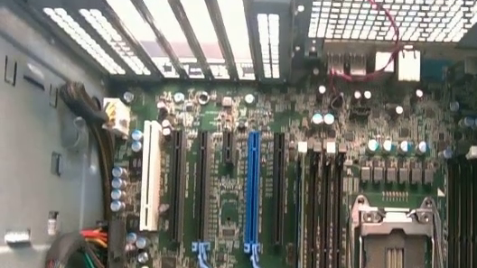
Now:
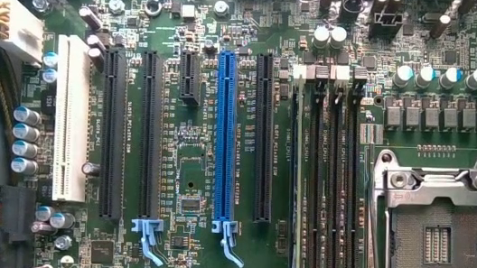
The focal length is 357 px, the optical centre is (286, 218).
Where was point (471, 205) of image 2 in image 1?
[416, 233]
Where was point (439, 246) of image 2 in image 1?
[396, 261]
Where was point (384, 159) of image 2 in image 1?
[359, 201]
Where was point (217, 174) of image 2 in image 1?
[247, 212]
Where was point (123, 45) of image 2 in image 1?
[183, 124]
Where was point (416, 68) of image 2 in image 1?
[381, 140]
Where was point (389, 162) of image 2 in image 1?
[363, 204]
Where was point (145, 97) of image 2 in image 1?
[200, 162]
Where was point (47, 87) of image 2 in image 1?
[132, 153]
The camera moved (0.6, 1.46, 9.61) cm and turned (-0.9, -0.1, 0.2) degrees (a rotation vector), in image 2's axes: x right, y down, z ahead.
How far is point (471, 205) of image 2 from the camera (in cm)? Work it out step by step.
Match in image 1: (416, 233)
Lens distortion: small
With the camera's turn undone = (416, 233) rotated by (0.9, 0.1, -0.2) degrees = (417, 227)
Shift in x = 417 − 471 = -54 px
Pixels from centre = 417 − 286 = 131 px
Depth = (focal length × move right − pixels from centre × move ahead) / shift = (357 × 0.6 − 131 × 9.61) / (-54) = (214.2 − 1258.91) / (-54) = -1044.71 / (-54) = 19.3 cm
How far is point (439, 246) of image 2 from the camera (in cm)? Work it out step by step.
Match in image 1: (396, 261)
Lens distortion: small
With the camera's turn undone = (396, 261) rotated by (0.9, 0.1, -0.2) degrees = (397, 255)
Shift in x = 397 − 439 = -42 px
Pixels from centre = 397 − 286 = 111 px
Depth = (focal length × move right − pixels from centre × move ahead) / shift = (357 × 0.6 − 111 × 9.61) / (-42) = (214.2 − 1066.71) / (-42) = -852.51 / (-42) = 20.3 cm
